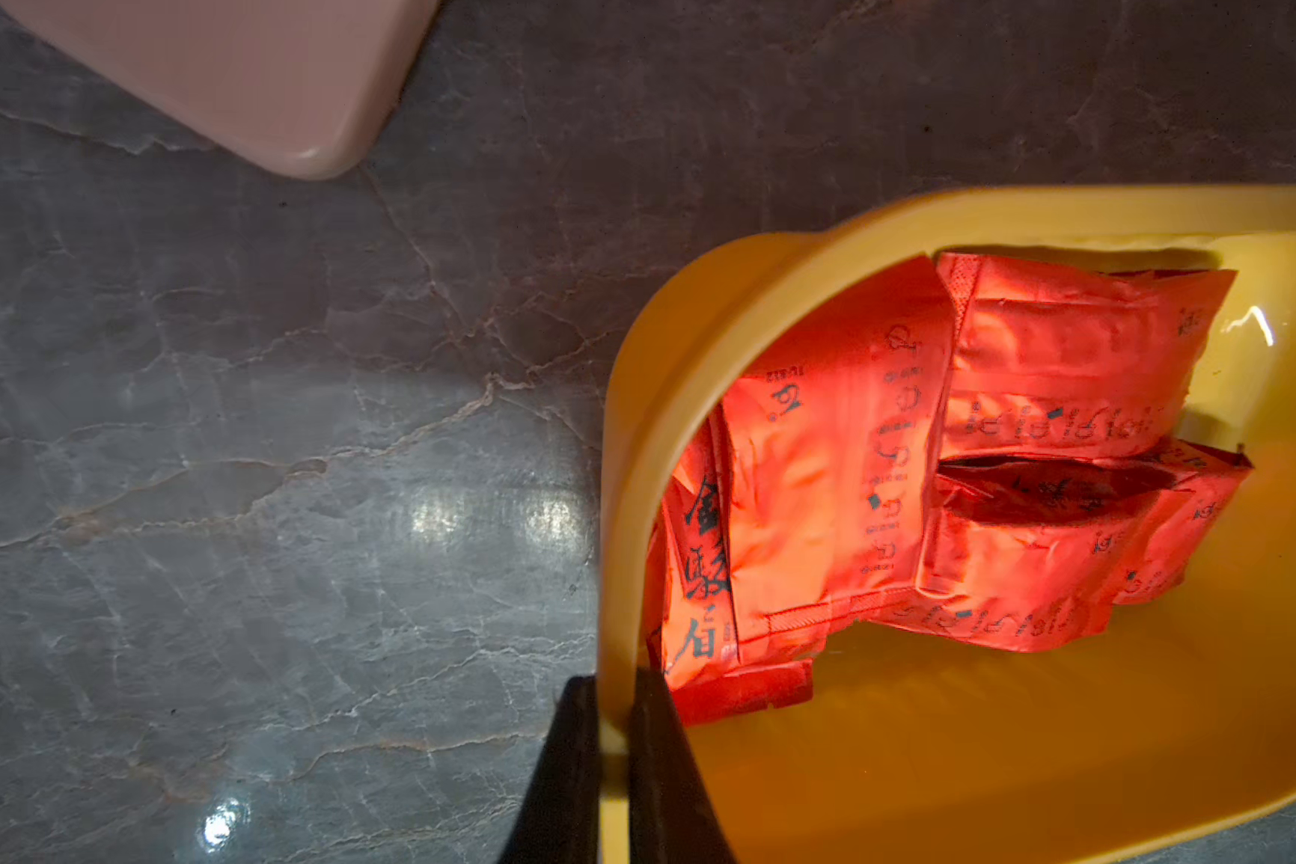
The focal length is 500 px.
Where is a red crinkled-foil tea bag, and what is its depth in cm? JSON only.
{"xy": [1076, 348], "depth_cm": 13.3}
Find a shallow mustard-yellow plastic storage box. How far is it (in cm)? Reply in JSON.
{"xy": [1101, 749], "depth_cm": 15.7}
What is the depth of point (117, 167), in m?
0.12
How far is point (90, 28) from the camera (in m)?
0.09
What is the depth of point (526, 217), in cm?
13.5
